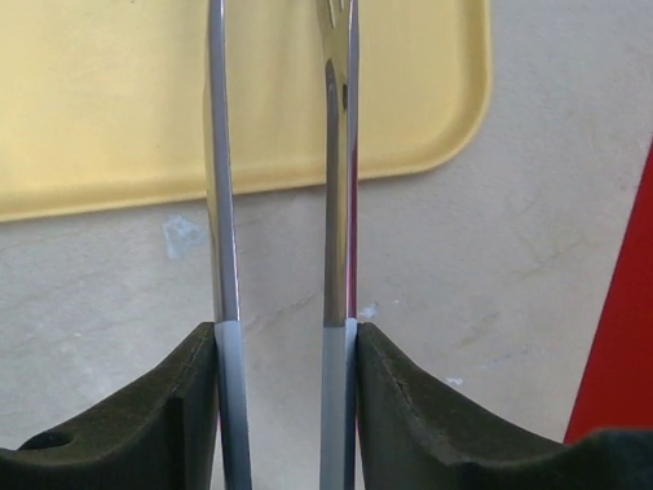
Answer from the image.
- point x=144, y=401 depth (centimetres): 9
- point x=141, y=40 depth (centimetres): 21
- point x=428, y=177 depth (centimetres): 24
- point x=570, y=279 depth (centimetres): 26
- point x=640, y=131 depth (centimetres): 26
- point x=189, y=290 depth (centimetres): 22
